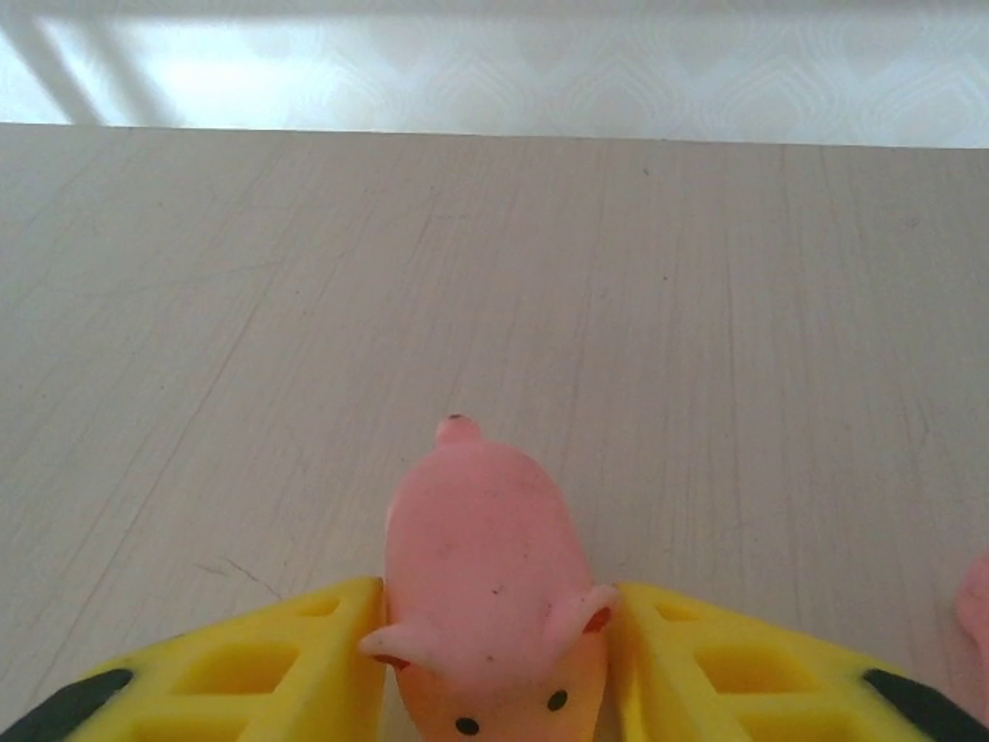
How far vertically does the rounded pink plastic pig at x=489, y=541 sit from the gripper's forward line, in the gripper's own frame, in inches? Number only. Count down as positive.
-0.7
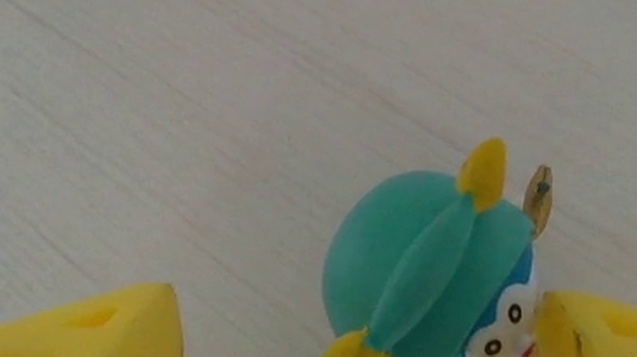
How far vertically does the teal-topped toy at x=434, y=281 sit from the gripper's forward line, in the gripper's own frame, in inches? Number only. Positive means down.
-0.7
